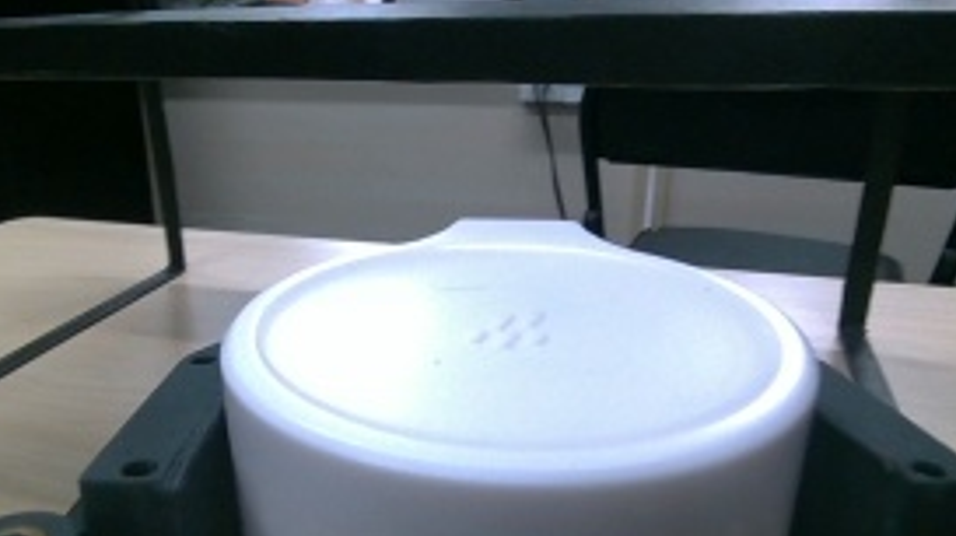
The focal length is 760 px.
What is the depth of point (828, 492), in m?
0.080
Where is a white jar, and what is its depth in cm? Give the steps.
Position in the image: (523, 401)
Endpoints: (239, 490), (793, 490)
Apparent size = 793 - 239 = 554 px
Real size ~ 5.2 cm
Distance from the camera = focal length * real size / apparent size = 760 * 5.2 / 554 = 7.1 cm
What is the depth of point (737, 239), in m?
1.230
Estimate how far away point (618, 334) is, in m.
0.077
